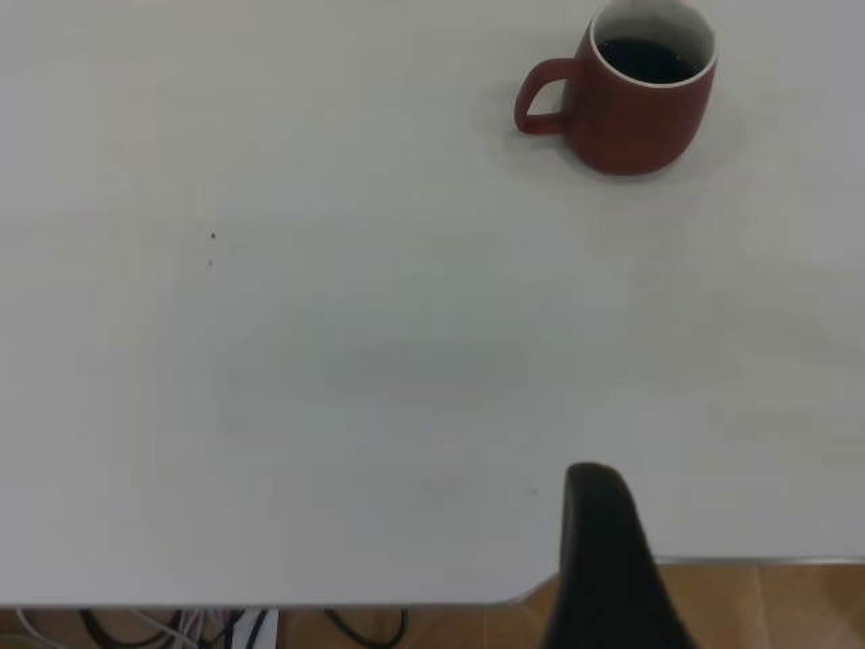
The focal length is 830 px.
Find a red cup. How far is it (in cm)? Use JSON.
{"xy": [633, 87], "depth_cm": 49.6}
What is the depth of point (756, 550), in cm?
46.2
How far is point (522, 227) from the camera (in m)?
0.558
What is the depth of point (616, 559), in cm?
9.7
